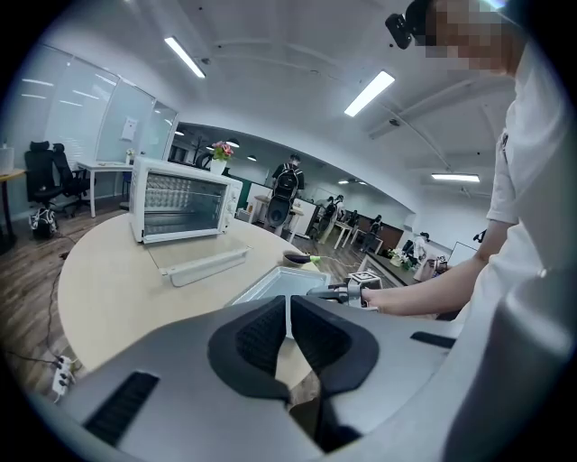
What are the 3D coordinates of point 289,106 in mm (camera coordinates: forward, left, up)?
(2655, -38, 3035)

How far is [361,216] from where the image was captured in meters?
4.641

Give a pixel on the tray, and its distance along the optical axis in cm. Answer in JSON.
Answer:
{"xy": [276, 283], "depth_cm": 43.9}

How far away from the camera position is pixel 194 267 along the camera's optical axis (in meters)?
0.306

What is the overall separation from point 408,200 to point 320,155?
3.262 meters

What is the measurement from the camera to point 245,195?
3272 mm

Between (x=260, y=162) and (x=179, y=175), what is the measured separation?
413.1cm

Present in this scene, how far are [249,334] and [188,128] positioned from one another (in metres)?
5.593

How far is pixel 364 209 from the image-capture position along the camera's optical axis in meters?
4.583

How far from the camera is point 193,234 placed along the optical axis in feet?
1.555

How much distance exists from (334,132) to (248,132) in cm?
216.9

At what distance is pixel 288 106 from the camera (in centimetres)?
264.5

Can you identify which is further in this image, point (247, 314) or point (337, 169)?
point (337, 169)

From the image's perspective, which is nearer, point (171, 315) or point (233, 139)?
point (171, 315)

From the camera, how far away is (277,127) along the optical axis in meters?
2.909

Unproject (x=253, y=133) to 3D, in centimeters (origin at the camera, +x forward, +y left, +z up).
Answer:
(298.4, 87.5, 246.3)

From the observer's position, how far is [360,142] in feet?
9.761

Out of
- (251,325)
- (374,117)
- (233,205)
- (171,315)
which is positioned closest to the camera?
(251,325)
